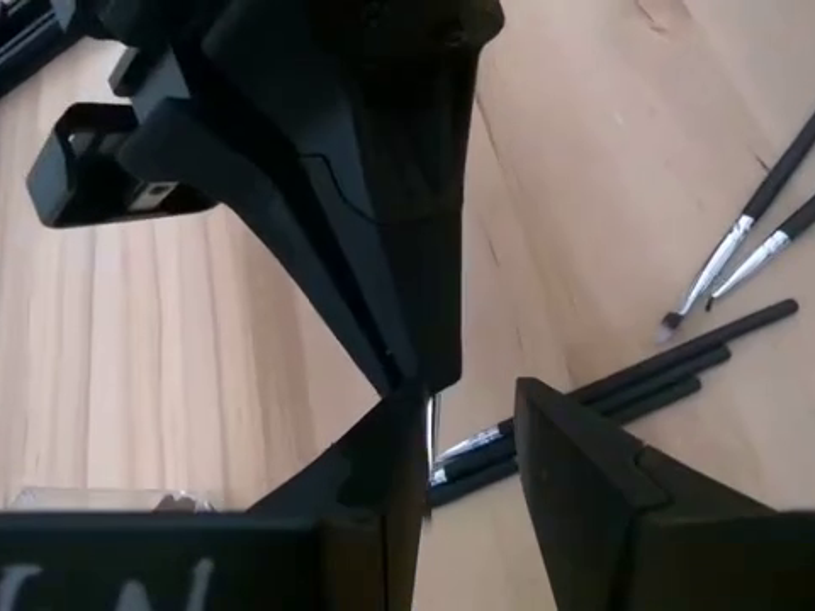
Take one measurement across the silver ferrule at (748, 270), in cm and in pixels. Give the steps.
Actual span ≈ 2.7 cm
Opposite edges: (725, 294), (785, 234)
Span in pixels = √((785 − 725)² + (294 − 234)²) = 85 px
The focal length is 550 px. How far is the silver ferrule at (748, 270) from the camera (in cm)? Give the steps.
Depth = focal length × actual span / span in pixels = 550 × 2.7 / 85 = 17.5 cm
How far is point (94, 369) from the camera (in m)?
0.31
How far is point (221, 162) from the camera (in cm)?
11.2
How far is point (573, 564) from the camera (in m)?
0.08
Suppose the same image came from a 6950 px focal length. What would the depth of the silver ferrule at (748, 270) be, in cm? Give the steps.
Depth = focal length × actual span / span in pixels = 6950 × 2.7 / 85 = 220.8 cm
